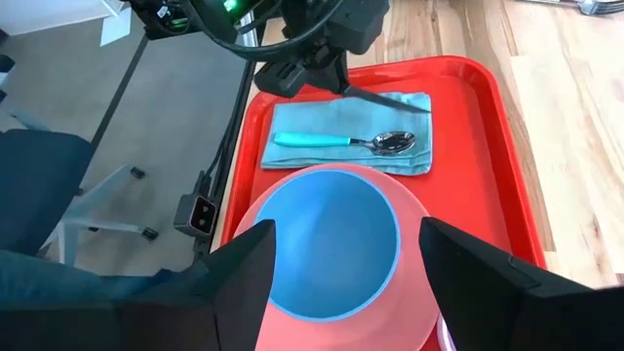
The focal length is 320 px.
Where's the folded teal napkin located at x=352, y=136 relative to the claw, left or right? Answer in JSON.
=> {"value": "right"}
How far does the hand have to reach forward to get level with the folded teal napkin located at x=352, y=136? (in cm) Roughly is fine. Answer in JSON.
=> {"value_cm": 33}
